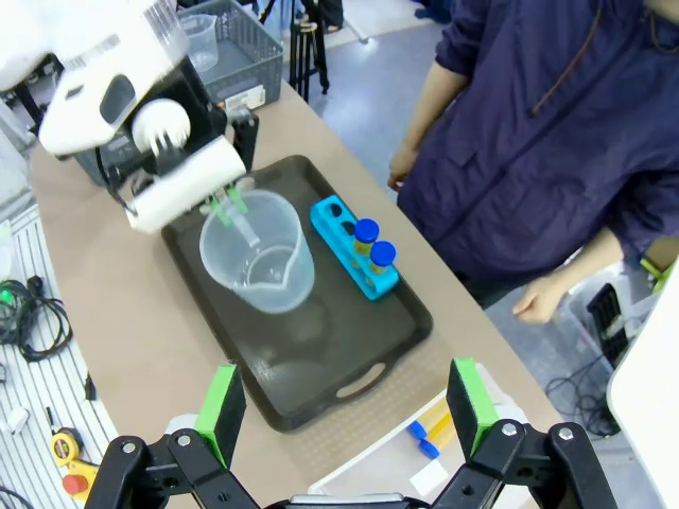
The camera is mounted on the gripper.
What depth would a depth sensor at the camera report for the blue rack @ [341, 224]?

58.4 centimeters

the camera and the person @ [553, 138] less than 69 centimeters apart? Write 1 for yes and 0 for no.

1

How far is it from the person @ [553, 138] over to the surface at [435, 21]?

273.4 centimeters

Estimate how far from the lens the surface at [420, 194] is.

73.9 centimeters

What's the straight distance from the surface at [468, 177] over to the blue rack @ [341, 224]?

23.4 centimeters

